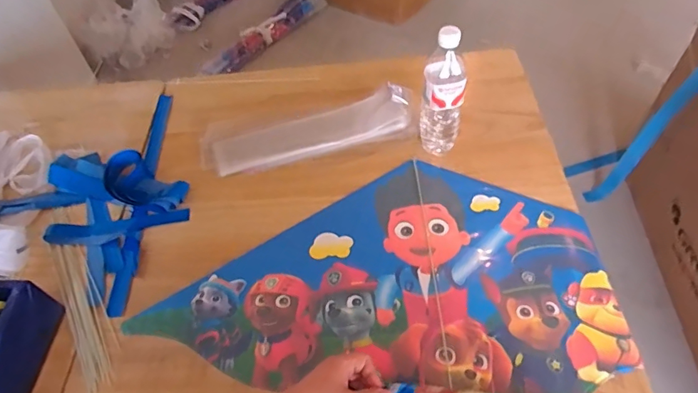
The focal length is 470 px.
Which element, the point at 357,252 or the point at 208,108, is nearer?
the point at 357,252

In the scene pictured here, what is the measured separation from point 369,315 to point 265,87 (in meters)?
0.588

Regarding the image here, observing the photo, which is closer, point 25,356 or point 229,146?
point 25,356

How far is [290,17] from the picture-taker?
1990 mm

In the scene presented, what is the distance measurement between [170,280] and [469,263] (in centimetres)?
47.3

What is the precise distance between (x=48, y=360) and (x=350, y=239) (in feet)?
1.572

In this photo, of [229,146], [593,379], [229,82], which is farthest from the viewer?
[229,82]

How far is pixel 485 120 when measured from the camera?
91.3 centimetres

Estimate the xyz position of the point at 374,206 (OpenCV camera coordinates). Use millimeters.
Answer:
(43, 18, 800)

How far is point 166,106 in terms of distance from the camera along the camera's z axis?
1.009m

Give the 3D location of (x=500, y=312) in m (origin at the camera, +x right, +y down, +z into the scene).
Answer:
(0.213, 0.164, 0.667)

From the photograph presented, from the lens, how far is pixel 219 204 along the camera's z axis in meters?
0.825

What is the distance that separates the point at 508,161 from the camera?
2.762 feet

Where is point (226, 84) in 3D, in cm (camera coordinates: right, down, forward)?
(-27.4, -24.9, 106.2)

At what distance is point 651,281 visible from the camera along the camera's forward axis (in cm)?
125.1

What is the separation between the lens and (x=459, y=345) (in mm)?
638

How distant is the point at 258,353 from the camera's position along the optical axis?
25.50 inches

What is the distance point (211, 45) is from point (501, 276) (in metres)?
1.870

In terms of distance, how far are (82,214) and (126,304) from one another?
22.7cm

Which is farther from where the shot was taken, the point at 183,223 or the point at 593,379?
the point at 183,223

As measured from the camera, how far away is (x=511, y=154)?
0.850m

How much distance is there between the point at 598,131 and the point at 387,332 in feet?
3.929

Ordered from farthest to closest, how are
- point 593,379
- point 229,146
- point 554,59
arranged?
point 554,59
point 229,146
point 593,379
